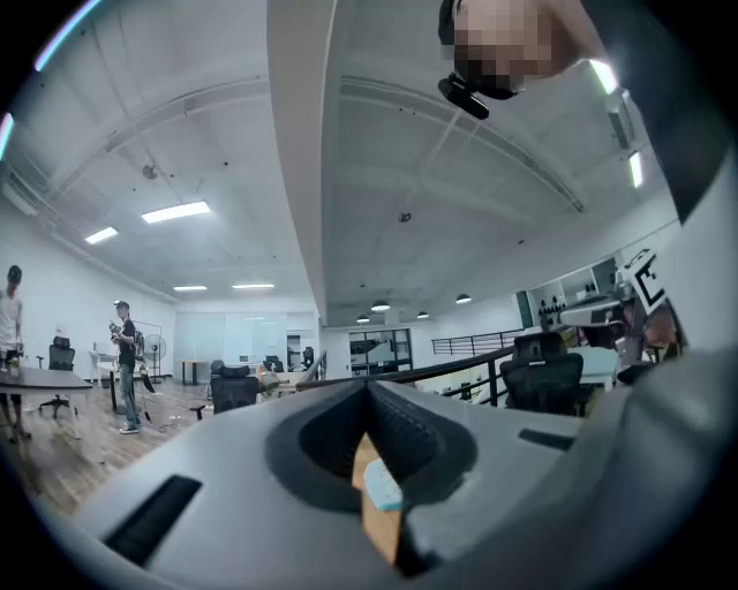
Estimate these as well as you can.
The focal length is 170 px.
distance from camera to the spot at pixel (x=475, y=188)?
About 2.49 m from the camera.

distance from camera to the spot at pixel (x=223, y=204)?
About 2.26 m from the camera.

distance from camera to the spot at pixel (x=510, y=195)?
About 2.54 m from the camera.

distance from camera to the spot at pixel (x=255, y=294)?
About 4.78 m from the camera.

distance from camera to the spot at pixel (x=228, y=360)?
About 3.76 m from the camera.

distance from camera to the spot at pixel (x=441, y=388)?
About 7.32 m from the camera.

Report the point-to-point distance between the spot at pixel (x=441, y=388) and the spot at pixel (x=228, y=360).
I get 8.47 m.

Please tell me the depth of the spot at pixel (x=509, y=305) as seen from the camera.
I'd say 5.17 m.

